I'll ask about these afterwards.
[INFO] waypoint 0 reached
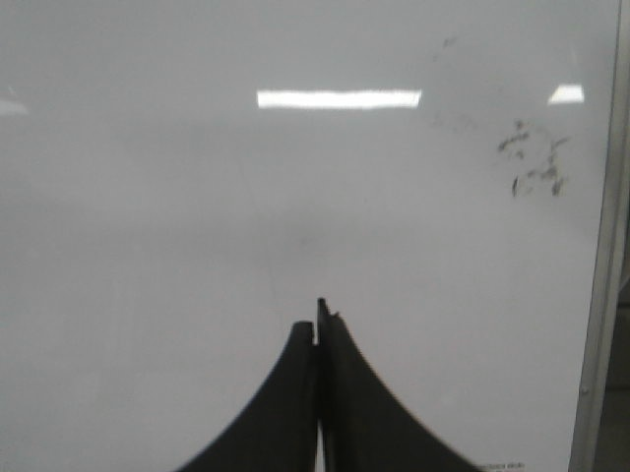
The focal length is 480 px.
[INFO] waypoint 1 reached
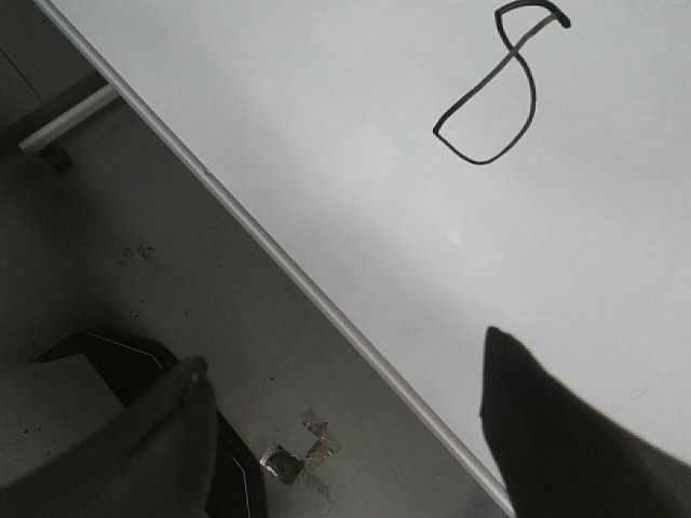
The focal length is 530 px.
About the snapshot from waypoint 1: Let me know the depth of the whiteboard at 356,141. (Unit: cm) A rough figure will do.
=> 37
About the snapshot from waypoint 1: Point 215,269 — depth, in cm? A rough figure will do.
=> 105
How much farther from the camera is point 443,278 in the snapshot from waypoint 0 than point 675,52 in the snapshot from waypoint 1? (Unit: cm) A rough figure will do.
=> 12
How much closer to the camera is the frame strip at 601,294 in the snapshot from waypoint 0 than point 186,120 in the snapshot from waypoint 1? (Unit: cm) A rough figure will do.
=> 11
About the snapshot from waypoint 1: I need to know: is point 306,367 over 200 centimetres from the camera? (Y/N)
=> N
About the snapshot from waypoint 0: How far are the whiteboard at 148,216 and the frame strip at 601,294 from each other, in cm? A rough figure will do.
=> 34
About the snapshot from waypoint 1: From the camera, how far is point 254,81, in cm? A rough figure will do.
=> 41
